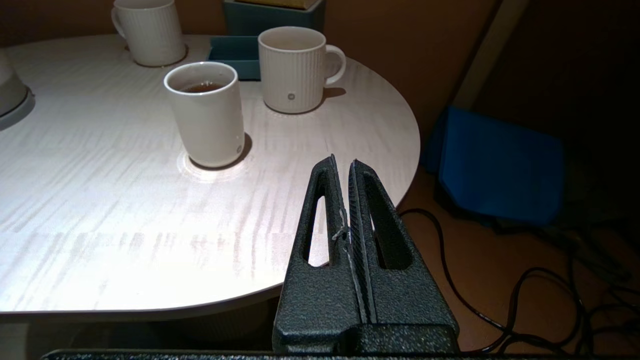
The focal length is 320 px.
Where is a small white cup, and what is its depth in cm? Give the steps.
Position in the image: (145, 20)
Opposite edges: (123, 37), (179, 23)
Size in the image = √((179 - 123)² + (37 - 23)²) = 58 px
Physical size ≈ 9.9 cm
Depth = focal length × physical size / size in the image = 320 × 9.9 / 58 = 54.6 cm
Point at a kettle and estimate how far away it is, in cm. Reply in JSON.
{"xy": [16, 96], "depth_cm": 44.4}
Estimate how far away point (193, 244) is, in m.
0.31
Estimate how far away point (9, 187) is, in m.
0.35
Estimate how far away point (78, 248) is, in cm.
30.1
